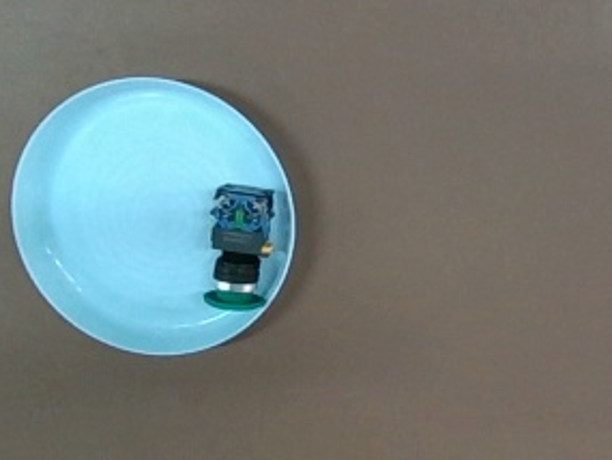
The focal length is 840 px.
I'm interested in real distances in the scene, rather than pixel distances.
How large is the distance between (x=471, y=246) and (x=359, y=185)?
0.277ft

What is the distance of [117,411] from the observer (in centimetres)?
61.7

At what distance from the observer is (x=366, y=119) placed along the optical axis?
54.3 centimetres

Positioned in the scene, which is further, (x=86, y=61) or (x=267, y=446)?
(x=267, y=446)

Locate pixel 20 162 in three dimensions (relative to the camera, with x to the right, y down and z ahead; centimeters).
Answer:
(-17.9, -4.3, 56.9)

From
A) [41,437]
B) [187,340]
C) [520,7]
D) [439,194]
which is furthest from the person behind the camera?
[41,437]

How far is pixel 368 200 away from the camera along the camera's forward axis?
0.554 metres

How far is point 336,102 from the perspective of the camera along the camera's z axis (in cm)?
54.4

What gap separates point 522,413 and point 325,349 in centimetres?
14.5

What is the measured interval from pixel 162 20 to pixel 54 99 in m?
0.090

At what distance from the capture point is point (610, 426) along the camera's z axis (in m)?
0.558

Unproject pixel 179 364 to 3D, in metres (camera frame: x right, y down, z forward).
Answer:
(-0.085, 0.093, 0.601)

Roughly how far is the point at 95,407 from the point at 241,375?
0.108 metres

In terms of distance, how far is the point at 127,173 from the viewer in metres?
0.576

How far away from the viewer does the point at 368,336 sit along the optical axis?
0.574 metres

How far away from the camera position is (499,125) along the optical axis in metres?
0.528

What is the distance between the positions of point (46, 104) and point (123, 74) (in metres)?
0.056

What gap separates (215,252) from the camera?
57.6cm

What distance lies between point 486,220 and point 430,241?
0.131ft

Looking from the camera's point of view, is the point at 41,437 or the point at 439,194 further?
the point at 41,437

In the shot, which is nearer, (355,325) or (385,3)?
(385,3)

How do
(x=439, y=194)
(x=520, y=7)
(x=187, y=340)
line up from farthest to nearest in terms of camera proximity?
(x=187, y=340) → (x=439, y=194) → (x=520, y=7)

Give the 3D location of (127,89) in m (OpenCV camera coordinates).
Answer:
(-0.111, -0.090, 0.556)
